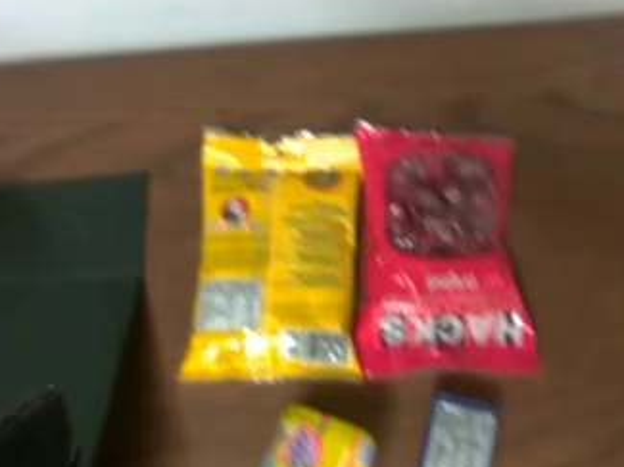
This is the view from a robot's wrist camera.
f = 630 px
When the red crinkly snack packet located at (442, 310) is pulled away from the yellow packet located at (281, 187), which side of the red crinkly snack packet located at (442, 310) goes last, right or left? left
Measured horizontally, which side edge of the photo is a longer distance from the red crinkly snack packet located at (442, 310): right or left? left
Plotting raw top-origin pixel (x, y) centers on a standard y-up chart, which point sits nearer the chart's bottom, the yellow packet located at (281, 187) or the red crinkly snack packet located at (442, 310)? the yellow packet
